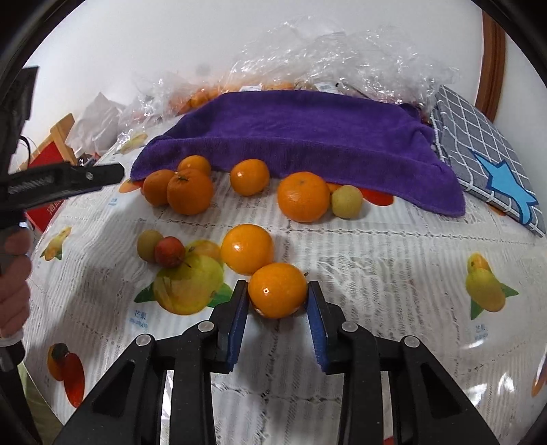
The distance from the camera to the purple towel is 24.2 cm.
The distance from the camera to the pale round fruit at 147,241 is 13.9 cm.
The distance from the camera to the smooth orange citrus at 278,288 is 10.3 cm.
